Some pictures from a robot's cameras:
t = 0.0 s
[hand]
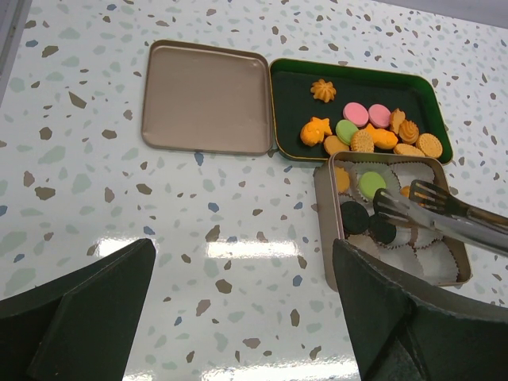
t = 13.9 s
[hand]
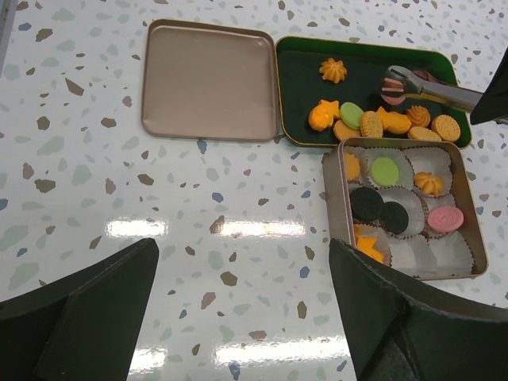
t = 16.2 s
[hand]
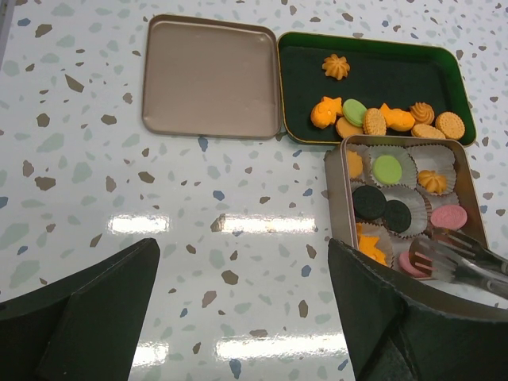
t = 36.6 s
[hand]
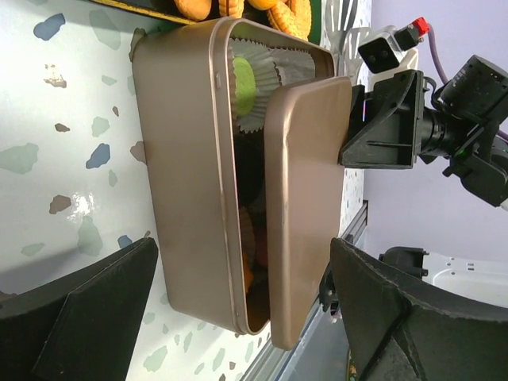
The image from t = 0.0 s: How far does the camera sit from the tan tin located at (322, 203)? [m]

0.432

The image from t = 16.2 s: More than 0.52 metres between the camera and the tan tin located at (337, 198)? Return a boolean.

false

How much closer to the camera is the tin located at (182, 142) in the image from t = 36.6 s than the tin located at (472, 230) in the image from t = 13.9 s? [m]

0.245

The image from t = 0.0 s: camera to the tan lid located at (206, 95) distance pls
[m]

0.469

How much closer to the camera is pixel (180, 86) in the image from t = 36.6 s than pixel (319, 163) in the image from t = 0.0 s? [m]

0.323

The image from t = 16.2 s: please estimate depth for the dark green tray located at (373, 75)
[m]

0.497

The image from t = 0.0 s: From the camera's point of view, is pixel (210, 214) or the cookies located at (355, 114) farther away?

cookies located at (355, 114)

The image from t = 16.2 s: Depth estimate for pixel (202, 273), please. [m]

0.367

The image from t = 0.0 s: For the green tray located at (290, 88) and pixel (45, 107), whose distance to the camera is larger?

green tray located at (290, 88)

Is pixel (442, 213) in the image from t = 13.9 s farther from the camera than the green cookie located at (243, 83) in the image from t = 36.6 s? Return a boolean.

true

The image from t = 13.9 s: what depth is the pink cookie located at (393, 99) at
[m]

0.453

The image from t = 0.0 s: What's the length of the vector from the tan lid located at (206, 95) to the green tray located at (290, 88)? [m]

0.139

